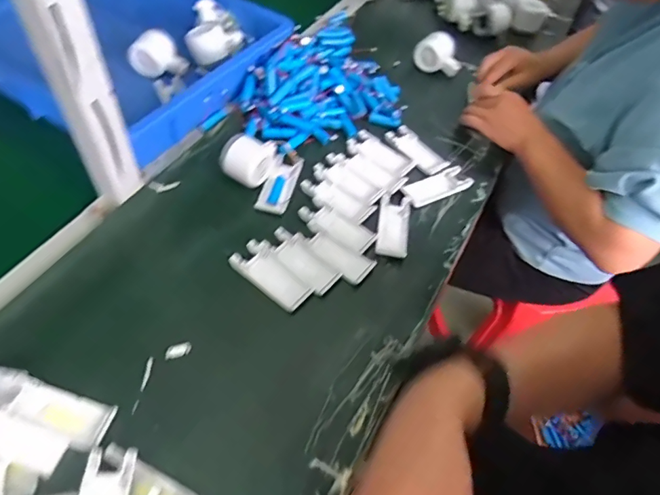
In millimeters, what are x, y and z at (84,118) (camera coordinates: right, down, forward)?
(-259, -137, 484)

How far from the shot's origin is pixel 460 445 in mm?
293

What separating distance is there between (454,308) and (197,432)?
107.2 cm

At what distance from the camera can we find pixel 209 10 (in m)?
0.792

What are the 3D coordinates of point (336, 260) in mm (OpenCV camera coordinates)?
(8, 16, 579)

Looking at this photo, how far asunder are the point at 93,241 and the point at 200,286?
15.5 cm

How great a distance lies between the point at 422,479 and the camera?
0.902ft

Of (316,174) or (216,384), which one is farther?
(316,174)

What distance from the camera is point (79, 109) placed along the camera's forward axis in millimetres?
474

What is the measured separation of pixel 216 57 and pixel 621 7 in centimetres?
62.2

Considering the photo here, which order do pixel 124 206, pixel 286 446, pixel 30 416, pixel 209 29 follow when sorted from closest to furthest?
pixel 30 416, pixel 286 446, pixel 124 206, pixel 209 29

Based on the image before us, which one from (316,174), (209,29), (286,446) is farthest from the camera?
(209,29)

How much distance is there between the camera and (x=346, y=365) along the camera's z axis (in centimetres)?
51.2

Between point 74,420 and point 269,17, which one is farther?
point 269,17

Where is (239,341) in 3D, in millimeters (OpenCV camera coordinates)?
(-103, 107, 524)

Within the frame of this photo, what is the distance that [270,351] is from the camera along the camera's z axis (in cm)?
52.0

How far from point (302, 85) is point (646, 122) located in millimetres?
476

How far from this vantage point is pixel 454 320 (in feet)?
4.598

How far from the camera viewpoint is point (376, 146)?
71.9cm

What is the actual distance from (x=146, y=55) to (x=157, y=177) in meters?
0.249

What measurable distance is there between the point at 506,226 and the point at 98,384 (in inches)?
27.74

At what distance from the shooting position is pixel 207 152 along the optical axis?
666 millimetres

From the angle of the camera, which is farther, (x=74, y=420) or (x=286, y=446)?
(x=286, y=446)
